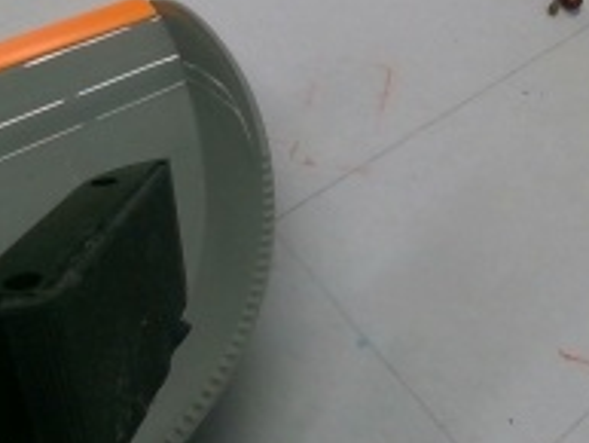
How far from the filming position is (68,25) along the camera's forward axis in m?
0.221

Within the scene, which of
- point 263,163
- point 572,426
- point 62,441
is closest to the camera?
point 62,441

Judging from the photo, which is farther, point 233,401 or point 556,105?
point 556,105

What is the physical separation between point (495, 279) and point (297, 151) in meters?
0.068

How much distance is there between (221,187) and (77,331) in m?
0.114

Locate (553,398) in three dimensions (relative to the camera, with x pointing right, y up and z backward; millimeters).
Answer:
(65, -44, -155)

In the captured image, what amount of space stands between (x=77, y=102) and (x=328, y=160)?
0.075 m

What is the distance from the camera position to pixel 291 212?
7.31 inches

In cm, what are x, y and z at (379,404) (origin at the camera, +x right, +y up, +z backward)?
(2.1, -4.4, -15.7)

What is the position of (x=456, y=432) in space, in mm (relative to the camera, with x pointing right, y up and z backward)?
(39, -51, -153)

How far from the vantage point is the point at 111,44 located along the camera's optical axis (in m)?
0.217

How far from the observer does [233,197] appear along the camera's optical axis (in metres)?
0.184

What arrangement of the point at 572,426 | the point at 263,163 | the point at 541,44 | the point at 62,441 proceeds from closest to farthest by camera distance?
the point at 62,441 → the point at 572,426 → the point at 263,163 → the point at 541,44

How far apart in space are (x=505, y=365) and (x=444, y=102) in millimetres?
86

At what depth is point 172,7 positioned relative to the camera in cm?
22.0

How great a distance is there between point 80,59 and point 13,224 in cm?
5.8

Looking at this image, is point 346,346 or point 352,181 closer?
point 346,346

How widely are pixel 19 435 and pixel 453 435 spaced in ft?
0.344

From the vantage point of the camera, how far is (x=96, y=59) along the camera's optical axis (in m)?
0.214

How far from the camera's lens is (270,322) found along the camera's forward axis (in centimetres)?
17.0

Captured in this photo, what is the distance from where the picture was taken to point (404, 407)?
157 mm

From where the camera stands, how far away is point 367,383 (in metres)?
0.160

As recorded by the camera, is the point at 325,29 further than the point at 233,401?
Yes
